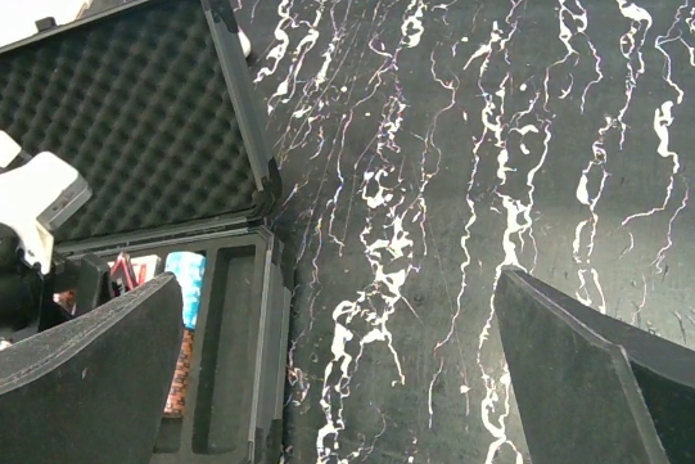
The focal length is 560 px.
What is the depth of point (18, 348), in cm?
9.2
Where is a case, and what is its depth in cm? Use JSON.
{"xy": [117, 91], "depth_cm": 52.2}
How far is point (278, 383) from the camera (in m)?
0.462
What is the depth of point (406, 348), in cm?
45.7
